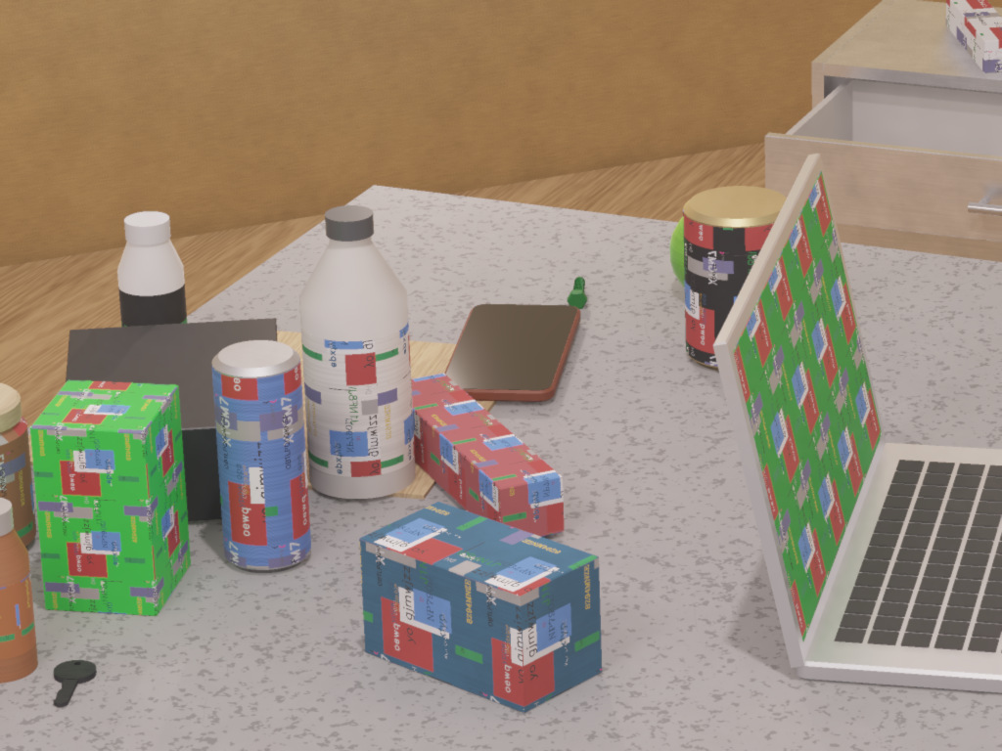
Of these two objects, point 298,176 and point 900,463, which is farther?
point 298,176

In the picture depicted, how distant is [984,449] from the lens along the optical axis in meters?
2.55

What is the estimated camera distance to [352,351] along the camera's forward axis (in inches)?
98.37

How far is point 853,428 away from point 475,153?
3412 millimetres

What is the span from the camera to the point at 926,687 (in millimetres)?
2268

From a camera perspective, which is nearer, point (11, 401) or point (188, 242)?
point (11, 401)

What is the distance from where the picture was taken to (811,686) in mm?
2277

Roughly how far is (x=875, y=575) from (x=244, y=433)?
0.38 metres

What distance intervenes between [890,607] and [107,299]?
3.28 m

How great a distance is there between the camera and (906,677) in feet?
7.44

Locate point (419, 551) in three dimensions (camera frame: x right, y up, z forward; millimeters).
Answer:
(-46, -100, 2289)

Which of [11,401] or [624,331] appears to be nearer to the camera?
[11,401]

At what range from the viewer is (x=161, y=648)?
7.717 feet

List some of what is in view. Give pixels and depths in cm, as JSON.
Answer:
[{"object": "box", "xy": [482, 460], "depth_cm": 249.0}, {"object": "key", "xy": [71, 679], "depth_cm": 231.1}]

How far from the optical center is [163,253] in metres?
2.69

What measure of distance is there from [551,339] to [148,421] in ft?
1.52

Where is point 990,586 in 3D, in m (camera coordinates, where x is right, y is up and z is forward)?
(0.286, -0.123, 2.361)

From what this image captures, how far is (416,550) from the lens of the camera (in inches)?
90.18
